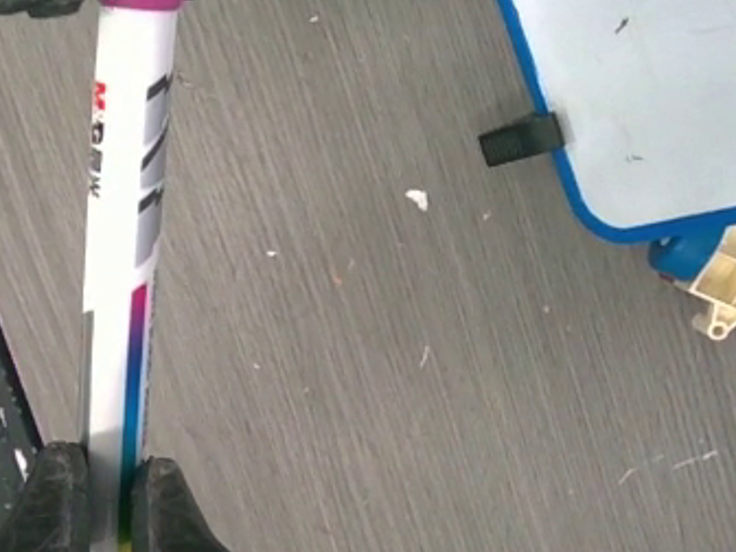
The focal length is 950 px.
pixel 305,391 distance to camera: 0.415 m.
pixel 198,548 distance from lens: 0.097 m.
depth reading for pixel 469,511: 0.423 m.
